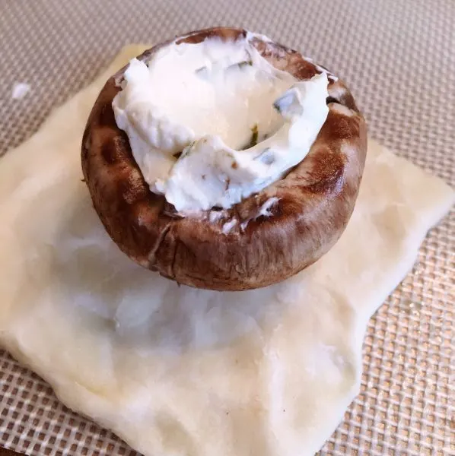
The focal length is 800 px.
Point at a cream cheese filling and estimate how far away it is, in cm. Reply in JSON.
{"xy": [216, 121], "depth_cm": 14.7}
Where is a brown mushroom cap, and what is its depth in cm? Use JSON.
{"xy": [250, 229], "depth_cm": 13.9}
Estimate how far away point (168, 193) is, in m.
0.14
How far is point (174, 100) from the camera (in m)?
0.15
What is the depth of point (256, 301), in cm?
15.9
